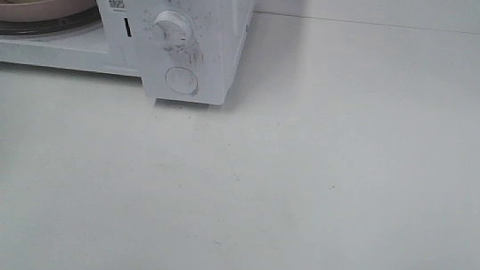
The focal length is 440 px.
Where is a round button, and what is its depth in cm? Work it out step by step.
Pixel: (181, 78)
Opposite edges: (166, 80), (197, 80)
Size in pixels = 197 − 166 = 31 px
Real size ≈ 3.5 cm
Depth = focal length × real size ÷ size in pixels = 440 × 3.5 ÷ 31 = 49.7 cm
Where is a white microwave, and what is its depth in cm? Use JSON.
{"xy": [181, 43], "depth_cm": 44.0}
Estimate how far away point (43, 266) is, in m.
0.391
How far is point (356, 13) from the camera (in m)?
0.698
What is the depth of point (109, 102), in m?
0.534
